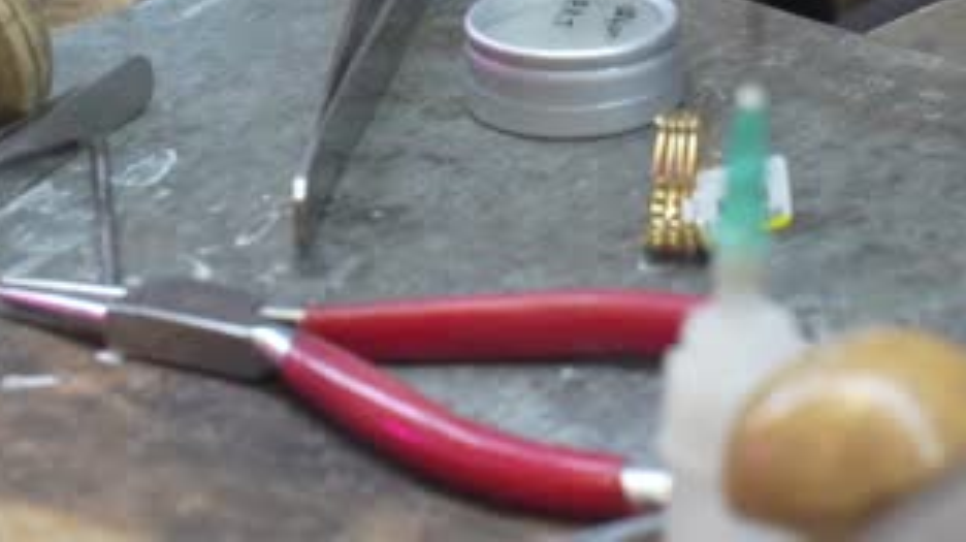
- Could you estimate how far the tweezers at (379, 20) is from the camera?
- ~89.8 cm
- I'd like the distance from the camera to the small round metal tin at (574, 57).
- ~86.7 cm
